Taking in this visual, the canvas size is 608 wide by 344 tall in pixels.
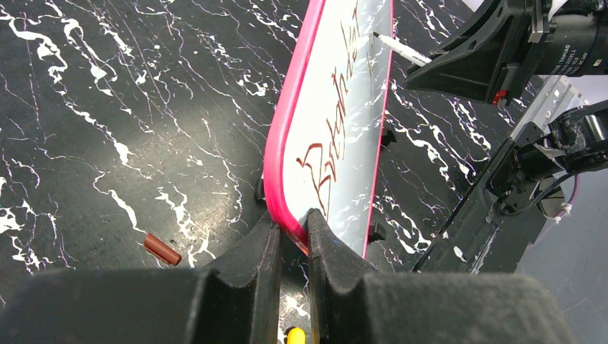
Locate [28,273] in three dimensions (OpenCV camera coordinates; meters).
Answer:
(-0.252, 0.092, 0.286)

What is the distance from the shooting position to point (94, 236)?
0.311 meters

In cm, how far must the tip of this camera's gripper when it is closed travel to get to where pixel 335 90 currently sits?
7.4

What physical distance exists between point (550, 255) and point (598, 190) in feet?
0.695

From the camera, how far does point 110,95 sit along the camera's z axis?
0.365 meters

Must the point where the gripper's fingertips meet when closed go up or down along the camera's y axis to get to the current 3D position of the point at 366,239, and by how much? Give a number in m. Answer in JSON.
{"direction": "down", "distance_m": 0.060}

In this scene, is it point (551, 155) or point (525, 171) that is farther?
point (525, 171)

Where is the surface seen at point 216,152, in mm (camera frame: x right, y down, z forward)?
(-101, -28, 381)

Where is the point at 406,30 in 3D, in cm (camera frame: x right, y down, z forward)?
(19.9, -26.8, 56.8)

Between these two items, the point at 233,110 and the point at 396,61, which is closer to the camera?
the point at 233,110

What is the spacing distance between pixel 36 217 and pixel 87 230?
0.047 meters

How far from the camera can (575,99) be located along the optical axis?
0.660 metres

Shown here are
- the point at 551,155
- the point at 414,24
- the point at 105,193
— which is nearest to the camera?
the point at 105,193

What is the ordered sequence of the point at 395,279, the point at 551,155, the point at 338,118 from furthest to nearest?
the point at 551,155
the point at 338,118
the point at 395,279

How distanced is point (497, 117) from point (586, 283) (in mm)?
303

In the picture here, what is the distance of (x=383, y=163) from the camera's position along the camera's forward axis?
17.73 inches

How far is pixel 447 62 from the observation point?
0.285 metres

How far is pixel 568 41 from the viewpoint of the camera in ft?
0.767

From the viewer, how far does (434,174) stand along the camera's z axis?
472mm

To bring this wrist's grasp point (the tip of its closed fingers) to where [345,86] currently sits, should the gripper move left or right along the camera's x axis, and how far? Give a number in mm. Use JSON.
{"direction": "right", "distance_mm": 32}

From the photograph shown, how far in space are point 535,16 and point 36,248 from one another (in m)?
0.467

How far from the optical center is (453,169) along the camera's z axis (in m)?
0.487

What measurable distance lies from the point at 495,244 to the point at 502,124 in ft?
0.768

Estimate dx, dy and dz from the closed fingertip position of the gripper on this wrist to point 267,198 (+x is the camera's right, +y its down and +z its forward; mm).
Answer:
(-9, -9, -40)

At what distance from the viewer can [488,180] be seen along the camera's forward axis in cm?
50.0

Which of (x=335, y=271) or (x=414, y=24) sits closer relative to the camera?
(x=335, y=271)

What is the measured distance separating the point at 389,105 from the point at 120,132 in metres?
0.381
